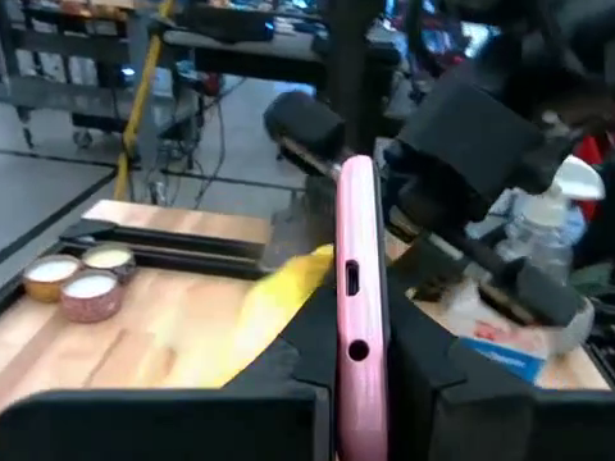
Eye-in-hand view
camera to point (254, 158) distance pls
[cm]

317.5 centimetres

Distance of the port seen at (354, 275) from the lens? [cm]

8.6 centimetres

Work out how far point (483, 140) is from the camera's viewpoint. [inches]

7.5 inches

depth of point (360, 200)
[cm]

9.2 centimetres

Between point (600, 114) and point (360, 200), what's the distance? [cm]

16.5 centimetres

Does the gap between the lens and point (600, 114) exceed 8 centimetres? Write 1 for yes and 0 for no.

1

